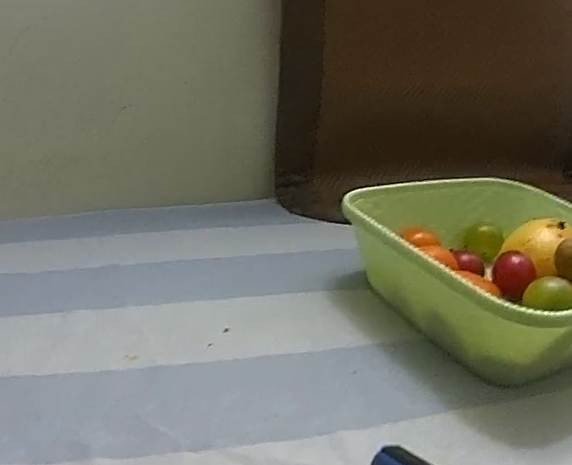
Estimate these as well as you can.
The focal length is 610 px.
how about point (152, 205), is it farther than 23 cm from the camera yes
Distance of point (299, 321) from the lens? ~34.1 cm
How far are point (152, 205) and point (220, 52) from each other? ~14.4 cm
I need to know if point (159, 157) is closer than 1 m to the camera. yes
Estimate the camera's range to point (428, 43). ~52.5 cm
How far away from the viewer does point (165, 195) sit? ~52.2 cm
